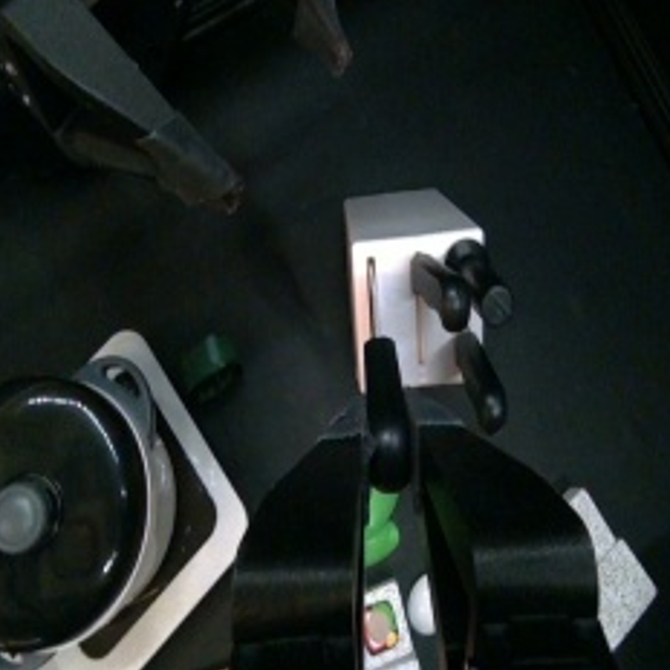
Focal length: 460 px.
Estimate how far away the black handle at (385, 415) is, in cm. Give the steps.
Real span: about 1.1 cm
Edges: (369, 416), (409, 415)
Span in pixels = sqrt((409 - 369)^2 + (416 - 415)^2) = 40 px
Distance = focal length * real span / span in pixels = 460 * 1.1 / 40 = 12.7 cm
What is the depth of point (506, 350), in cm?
36.6
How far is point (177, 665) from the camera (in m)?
0.323
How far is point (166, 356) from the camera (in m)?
0.364
